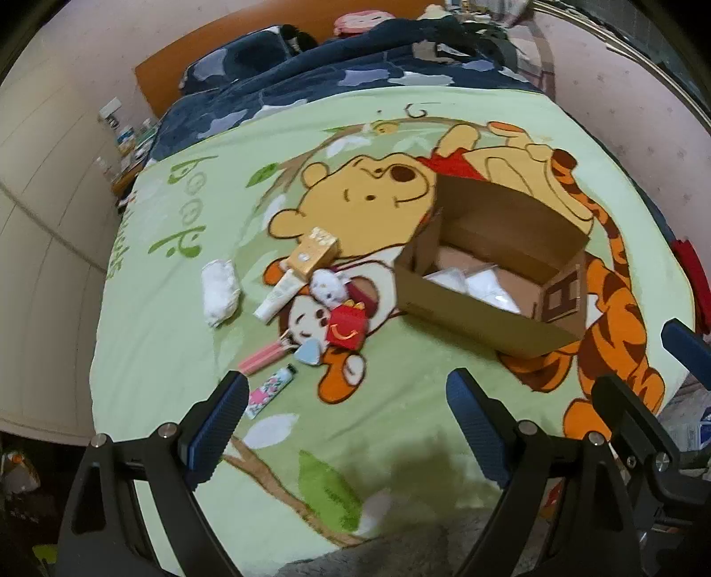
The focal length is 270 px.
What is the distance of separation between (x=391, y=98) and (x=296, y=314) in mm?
705

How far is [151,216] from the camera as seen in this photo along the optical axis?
63.0 centimetres

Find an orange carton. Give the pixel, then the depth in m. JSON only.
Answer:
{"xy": [313, 251], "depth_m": 0.437}

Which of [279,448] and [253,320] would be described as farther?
[253,320]

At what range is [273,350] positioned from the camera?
41.2 cm

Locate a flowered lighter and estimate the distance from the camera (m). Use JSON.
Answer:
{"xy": [271, 386], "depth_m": 0.394}

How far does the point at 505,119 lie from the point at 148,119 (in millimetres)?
1900

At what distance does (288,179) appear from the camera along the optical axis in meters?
0.572

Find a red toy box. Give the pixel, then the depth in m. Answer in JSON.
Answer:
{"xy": [347, 329], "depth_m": 0.385}

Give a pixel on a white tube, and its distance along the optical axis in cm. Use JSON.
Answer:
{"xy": [280, 295], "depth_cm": 44.6}

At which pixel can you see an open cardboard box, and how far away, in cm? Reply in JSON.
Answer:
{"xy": [485, 311], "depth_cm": 26.7}

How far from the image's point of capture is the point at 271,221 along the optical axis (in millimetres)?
534

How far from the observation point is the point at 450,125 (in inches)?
22.95

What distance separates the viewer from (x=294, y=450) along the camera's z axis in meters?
0.356

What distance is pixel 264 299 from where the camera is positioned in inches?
18.30

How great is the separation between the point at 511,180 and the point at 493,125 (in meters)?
0.244

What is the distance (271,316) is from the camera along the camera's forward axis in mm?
440

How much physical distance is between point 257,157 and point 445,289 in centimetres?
62.5

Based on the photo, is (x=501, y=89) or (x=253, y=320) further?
(x=501, y=89)

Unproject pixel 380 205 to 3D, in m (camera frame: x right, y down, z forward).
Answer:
(0.061, -0.175, 0.498)

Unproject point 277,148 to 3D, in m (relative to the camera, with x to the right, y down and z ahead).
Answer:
(-0.188, -0.396, 0.635)

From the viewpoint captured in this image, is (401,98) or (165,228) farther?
(401,98)

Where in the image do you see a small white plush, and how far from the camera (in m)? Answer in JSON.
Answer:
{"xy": [329, 286], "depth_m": 0.408}
